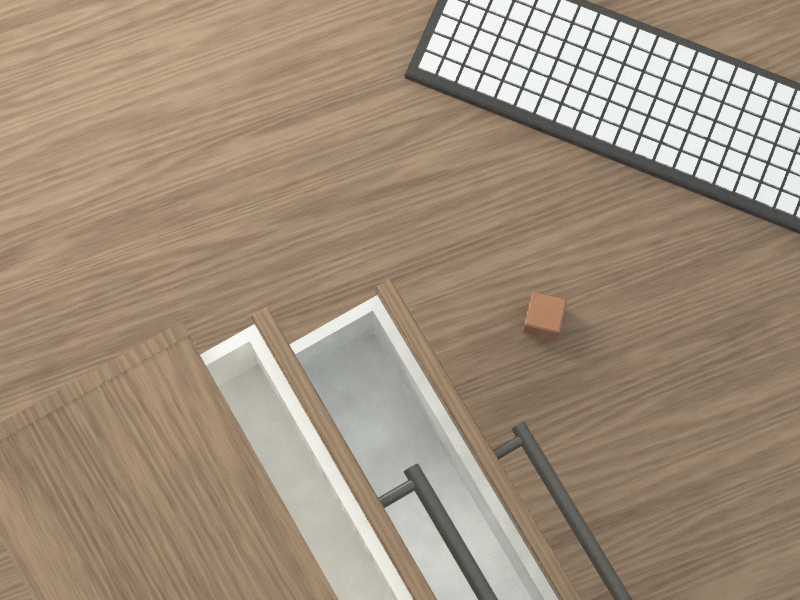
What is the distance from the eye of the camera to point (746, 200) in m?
1.520

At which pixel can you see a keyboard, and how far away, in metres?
(624,95), 1.540 metres

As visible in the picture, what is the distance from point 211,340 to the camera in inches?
59.24

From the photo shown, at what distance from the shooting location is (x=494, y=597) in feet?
3.537

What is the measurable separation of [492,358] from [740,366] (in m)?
0.217

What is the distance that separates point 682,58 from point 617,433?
0.346 meters

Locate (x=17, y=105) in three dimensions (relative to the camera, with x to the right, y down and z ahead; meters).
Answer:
(-0.347, -0.176, 1.555)

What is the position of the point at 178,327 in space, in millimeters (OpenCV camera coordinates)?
(-137, 17, 1062)

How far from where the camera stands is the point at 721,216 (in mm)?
1531

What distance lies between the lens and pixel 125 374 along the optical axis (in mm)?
1056

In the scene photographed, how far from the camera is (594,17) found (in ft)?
5.109

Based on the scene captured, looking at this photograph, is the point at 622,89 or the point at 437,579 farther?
the point at 622,89

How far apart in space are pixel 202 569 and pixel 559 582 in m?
0.254

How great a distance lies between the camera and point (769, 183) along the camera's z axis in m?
1.521

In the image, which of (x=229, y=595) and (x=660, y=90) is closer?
(x=229, y=595)

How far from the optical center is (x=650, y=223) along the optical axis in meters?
1.530

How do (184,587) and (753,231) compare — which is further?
(753,231)

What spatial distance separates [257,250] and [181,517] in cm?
51.9
